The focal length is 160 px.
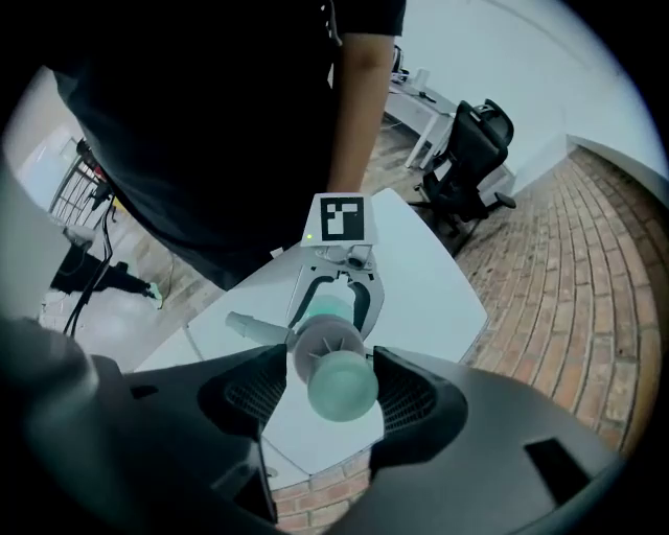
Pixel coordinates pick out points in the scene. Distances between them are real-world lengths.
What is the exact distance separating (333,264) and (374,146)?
6.955ft

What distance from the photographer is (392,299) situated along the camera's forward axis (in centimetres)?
41.5

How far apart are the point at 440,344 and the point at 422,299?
15.1cm

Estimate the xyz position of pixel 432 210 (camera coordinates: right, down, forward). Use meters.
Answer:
(1.034, -0.620, 1.375)

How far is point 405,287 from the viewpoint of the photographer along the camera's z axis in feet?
1.39

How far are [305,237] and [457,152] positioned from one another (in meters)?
1.20

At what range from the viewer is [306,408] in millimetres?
332

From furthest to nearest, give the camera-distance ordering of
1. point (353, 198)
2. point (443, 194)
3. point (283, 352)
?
point (443, 194)
point (353, 198)
point (283, 352)

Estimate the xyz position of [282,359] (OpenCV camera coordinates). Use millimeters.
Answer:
(-30, 56, 89)

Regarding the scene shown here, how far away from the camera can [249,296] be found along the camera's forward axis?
0.38 metres

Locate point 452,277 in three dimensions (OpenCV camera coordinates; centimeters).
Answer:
(40.2, 1.9, 44.4)

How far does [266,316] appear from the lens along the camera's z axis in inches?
14.81

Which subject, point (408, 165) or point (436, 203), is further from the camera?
point (408, 165)

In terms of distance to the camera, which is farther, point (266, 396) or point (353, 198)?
point (353, 198)

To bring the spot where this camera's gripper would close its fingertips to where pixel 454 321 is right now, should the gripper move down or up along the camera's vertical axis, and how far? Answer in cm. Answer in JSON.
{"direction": "down", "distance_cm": 10.4}

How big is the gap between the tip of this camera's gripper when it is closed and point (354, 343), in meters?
0.03

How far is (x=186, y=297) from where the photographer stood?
41.74 inches

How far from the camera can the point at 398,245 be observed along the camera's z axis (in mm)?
455

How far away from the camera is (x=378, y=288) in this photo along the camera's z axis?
0.683 feet

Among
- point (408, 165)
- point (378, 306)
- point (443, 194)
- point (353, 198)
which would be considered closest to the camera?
point (353, 198)

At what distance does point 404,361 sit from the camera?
64 millimetres

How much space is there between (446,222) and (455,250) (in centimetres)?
29.5

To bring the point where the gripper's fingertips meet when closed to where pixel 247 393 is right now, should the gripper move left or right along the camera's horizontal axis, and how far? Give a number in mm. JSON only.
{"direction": "left", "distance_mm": 29}

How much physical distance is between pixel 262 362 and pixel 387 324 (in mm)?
391

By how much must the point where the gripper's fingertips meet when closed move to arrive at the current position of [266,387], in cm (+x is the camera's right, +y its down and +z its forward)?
(-2.7, 0.8, -3.8)

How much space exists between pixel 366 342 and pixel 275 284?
0.914ft

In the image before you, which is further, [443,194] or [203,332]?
[443,194]
